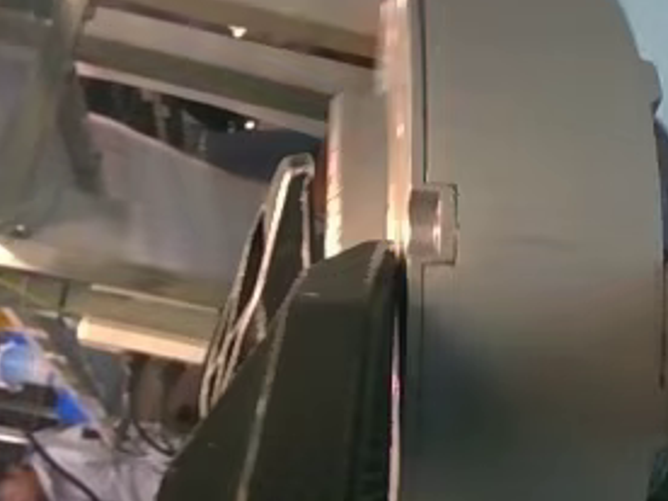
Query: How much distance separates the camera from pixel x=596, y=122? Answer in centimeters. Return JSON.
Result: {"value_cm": 9.8}
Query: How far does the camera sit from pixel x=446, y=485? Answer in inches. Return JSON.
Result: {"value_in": 3.8}
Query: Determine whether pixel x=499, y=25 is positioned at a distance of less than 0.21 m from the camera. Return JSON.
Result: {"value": true}
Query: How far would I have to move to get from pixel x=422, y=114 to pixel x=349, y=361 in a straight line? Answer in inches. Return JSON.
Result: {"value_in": 1.3}
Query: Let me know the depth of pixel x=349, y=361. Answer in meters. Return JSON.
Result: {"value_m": 0.075}
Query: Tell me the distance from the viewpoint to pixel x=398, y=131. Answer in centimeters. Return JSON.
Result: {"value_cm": 10.1}
